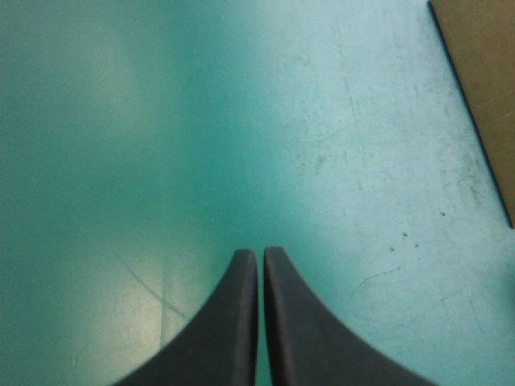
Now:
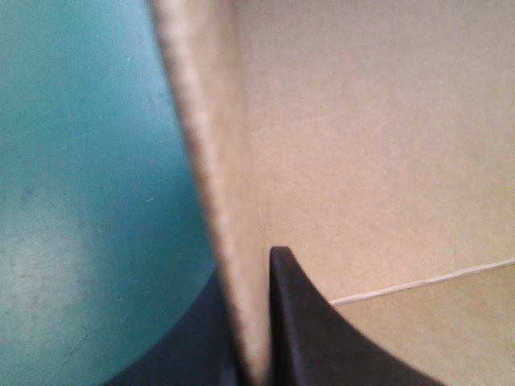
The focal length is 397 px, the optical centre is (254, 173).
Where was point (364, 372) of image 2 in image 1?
on the gripper
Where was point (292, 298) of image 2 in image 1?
on the gripper
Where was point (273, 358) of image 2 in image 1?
on the gripper
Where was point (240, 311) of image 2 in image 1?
moved
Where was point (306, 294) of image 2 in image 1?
on the gripper
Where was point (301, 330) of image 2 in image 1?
on the gripper
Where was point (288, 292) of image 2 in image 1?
on the gripper
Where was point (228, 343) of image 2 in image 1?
on the gripper
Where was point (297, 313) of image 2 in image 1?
on the gripper
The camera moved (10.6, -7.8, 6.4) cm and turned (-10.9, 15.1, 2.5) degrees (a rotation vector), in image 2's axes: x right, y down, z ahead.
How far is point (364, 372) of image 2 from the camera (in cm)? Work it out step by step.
In image 1: it moves with the camera, so can't triangulate
Depth ≈ 6.0 cm
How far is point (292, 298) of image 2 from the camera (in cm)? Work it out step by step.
In image 1: it moves with the camera, so can't triangulate
Depth ≈ 8.7 cm
